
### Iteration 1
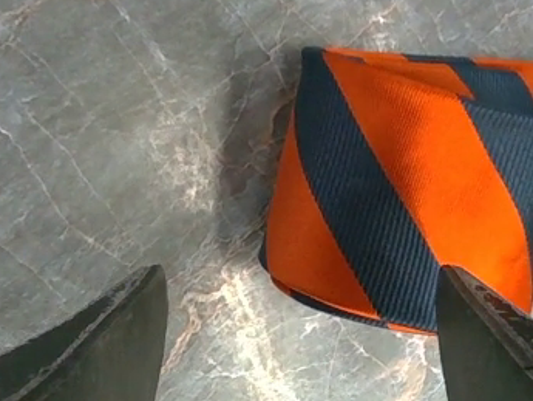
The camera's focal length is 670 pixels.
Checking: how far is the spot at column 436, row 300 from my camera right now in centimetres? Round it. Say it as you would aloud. fourteen centimetres

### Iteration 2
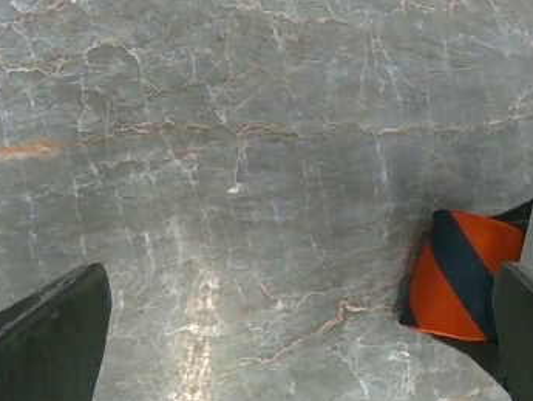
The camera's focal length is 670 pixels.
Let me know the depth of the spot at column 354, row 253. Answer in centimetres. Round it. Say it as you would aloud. thirty-three centimetres
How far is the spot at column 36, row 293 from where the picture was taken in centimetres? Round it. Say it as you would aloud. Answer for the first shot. eighteen centimetres
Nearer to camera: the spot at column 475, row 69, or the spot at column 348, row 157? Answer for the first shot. the spot at column 348, row 157
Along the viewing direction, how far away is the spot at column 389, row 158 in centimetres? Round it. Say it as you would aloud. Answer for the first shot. sixteen centimetres
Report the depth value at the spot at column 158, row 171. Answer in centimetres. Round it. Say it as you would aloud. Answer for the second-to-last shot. nineteen centimetres
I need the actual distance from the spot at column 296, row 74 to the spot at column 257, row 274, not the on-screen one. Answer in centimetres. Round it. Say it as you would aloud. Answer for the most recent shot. ten centimetres
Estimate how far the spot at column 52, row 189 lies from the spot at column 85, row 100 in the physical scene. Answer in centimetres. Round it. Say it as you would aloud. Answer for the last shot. four centimetres
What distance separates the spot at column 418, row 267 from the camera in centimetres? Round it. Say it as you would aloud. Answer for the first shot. sixteen centimetres
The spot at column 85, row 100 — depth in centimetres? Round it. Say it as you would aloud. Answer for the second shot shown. twenty-nine centimetres
